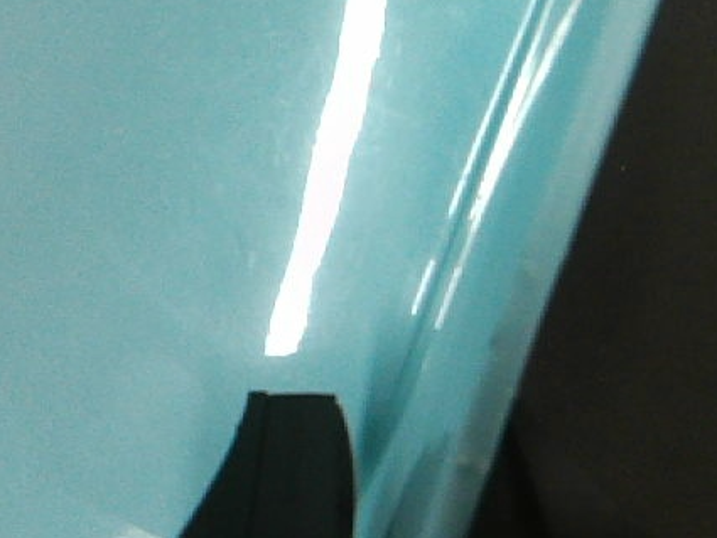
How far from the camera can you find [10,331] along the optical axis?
0.585 ft

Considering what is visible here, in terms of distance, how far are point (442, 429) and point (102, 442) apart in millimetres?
90

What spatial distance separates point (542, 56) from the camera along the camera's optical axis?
159 millimetres

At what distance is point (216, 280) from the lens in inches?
6.63

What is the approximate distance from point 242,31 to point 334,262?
0.049m

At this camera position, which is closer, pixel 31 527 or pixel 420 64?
pixel 420 64

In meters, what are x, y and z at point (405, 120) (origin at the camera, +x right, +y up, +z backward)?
(0.009, 0.029, -0.163)

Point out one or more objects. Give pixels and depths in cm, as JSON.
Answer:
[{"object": "blue bin", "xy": [56, 184], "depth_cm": 17.1}]

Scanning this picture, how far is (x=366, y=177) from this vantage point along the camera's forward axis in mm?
164

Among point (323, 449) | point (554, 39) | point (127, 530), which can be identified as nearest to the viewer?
point (323, 449)

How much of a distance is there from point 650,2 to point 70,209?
0.125 metres

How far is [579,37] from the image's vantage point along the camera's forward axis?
155 millimetres

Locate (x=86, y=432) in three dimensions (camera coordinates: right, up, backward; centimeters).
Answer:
(-5.7, -3.4, -17.8)

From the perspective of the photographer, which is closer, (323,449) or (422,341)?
(323,449)

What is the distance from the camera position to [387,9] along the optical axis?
0.522 ft

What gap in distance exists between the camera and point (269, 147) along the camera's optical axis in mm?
163

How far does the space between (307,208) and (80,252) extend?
1.89 inches

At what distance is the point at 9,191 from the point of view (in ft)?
0.570
